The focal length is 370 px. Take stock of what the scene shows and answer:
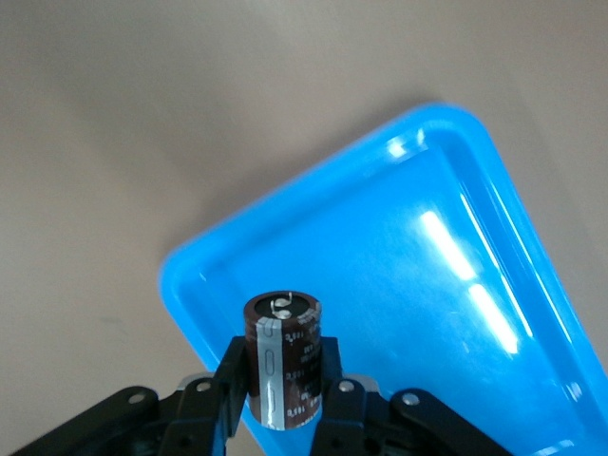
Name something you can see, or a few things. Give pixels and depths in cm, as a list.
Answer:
- electrolytic capacitor (282, 356): 13.0 cm
- tray (399, 275): 29.0 cm

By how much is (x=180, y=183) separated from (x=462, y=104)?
219 mm

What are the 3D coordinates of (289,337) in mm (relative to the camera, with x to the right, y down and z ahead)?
(-6, 37, 128)

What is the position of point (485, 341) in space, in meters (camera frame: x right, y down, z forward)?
(0.144, 0.088, 0.295)

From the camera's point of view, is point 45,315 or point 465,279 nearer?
point 465,279

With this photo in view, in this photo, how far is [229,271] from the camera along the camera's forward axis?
30.1cm

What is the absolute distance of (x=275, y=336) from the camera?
0.13 meters

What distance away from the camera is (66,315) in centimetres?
32.9

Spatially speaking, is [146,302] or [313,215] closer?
[313,215]

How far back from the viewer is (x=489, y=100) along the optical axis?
258 mm

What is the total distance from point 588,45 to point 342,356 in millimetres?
286

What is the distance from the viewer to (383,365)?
30.7 cm

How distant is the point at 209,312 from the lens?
302mm

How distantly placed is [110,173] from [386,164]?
21.8cm

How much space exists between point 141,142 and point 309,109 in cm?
13.5

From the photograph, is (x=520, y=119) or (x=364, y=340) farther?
(x=364, y=340)

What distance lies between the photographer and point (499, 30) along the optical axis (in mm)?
248

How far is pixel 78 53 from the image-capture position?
277 millimetres
